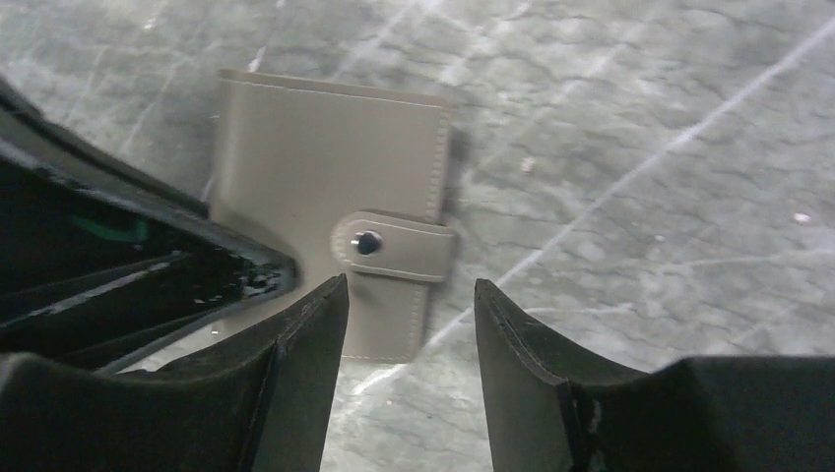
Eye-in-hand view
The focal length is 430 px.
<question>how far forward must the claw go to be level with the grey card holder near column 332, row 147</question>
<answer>Approx. 3.0 cm</answer>
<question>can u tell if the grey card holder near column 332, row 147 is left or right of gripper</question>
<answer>Left</answer>
